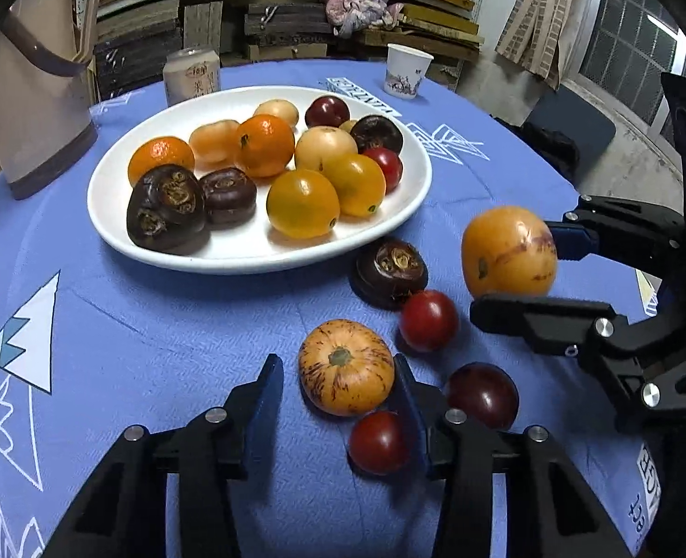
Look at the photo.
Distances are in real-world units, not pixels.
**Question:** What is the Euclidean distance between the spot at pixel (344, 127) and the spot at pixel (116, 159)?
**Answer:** About 192 millimeters

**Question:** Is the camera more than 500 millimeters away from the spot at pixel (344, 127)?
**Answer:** No

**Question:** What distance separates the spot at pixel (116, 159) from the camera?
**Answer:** About 161 millimeters

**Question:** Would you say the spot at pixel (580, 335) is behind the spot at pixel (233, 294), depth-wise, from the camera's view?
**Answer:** No

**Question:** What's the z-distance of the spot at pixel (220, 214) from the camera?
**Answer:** About 147 millimeters

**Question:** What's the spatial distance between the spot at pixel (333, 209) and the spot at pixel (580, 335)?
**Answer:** About 123 millimeters

